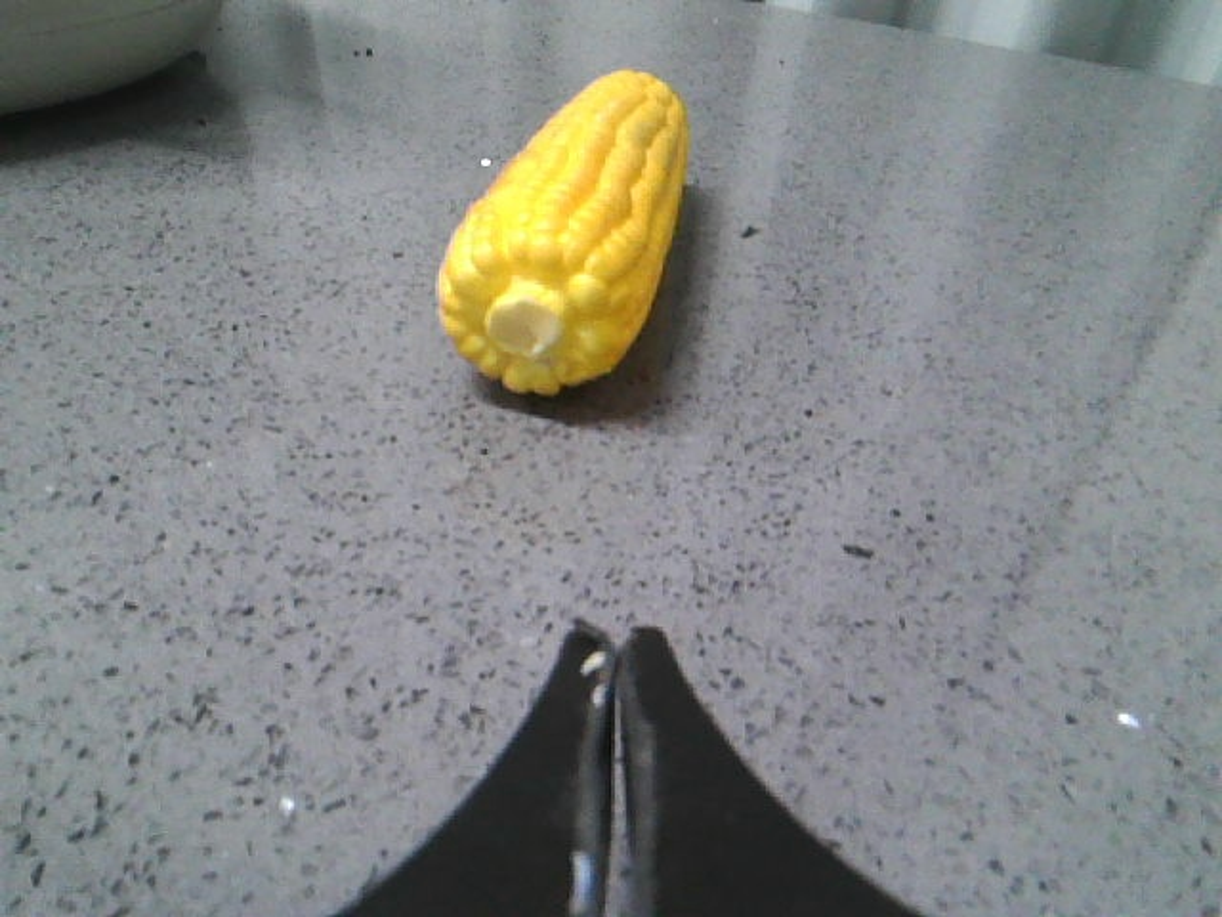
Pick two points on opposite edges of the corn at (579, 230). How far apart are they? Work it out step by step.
Real size ≈ 4.6 cm
Endpoints: (496, 183), (660, 277)
Size in pixels = √((660 - 496)² + (277 - 183)²) = 189 px
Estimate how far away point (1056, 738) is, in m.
0.166
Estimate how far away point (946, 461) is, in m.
0.230
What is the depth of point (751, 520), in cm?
20.4
